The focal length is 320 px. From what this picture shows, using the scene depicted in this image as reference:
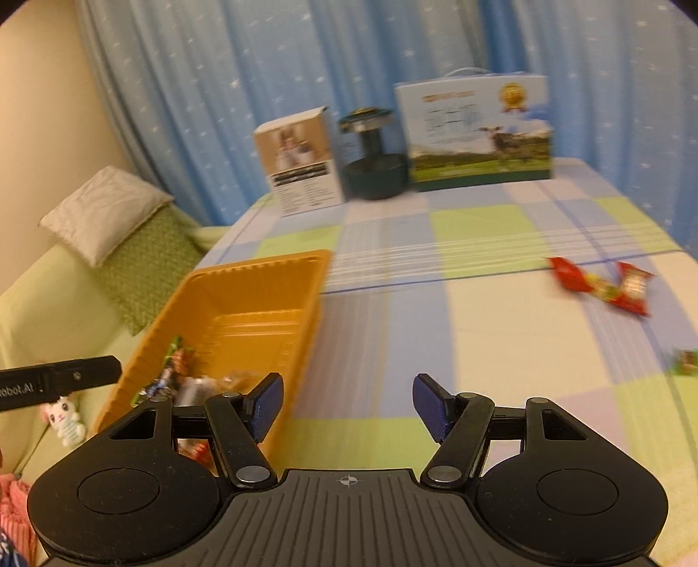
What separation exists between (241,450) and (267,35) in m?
1.033

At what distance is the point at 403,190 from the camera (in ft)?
1.928

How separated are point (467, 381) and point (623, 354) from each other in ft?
0.536

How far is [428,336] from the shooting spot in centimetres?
31.7

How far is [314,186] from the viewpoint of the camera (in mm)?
593

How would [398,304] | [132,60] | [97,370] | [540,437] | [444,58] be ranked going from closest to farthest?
[540,437], [97,370], [398,304], [444,58], [132,60]

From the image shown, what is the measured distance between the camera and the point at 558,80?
1.622ft

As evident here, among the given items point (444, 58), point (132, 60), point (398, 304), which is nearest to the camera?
point (398, 304)

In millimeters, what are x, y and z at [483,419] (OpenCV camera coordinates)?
(36, 31, 77)

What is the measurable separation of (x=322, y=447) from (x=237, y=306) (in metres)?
0.237

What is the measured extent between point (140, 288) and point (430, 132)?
3.480 feet

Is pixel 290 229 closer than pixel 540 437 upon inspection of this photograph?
No

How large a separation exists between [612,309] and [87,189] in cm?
154.3

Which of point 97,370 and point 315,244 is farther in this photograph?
point 315,244

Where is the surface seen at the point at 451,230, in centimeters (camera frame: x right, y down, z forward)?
(15.0, -10.3, 44.9)

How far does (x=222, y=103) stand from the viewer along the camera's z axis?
91.8 cm

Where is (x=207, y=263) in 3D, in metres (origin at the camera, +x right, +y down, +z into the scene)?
(-0.258, -0.071, 0.567)

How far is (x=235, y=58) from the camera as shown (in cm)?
76.6

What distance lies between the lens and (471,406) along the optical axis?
85 millimetres

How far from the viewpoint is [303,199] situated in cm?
61.2

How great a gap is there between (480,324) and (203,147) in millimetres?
1214

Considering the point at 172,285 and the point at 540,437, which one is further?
the point at 172,285

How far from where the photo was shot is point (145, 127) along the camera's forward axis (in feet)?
3.516
